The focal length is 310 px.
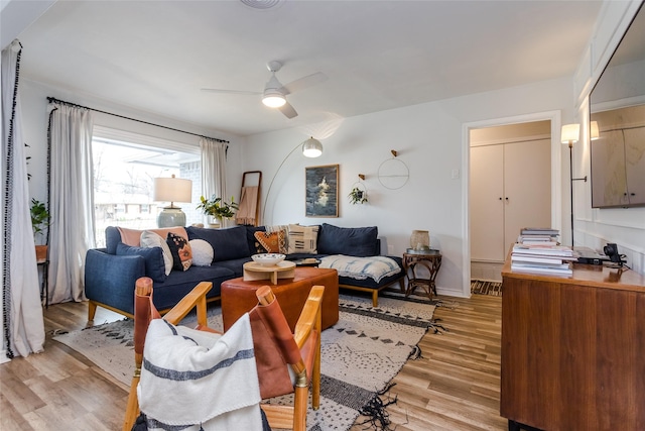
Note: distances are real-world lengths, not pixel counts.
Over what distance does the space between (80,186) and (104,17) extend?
2.21 m

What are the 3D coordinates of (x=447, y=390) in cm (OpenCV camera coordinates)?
(73, 101, 181)

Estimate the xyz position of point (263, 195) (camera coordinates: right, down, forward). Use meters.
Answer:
(-1.06, -0.36, 5.59)

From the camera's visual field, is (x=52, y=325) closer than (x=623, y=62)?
No

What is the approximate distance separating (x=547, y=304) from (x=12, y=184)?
3.35 metres

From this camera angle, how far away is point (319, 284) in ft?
8.59

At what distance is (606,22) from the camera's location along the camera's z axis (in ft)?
6.73

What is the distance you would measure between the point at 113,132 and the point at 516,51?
4.63 m

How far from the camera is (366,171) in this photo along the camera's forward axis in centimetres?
450

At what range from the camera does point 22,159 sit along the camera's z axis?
2.29m

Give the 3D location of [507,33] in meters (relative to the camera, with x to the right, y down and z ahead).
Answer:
(1.45, -1.43, 2.46)

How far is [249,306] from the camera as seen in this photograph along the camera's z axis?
2.25 metres

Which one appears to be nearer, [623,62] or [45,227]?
[623,62]

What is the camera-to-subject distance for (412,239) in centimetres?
385

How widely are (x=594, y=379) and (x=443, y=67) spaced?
276 cm

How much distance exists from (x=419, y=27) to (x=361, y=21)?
46 centimetres

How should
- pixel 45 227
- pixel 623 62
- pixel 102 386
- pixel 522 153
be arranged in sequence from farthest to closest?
pixel 522 153
pixel 45 227
pixel 102 386
pixel 623 62

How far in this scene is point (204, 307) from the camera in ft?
5.21

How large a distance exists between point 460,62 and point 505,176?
248cm

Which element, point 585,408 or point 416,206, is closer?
point 585,408

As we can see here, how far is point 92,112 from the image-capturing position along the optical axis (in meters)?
3.81

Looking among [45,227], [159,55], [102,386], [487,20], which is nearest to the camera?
[102,386]

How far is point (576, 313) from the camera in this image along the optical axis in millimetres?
1252
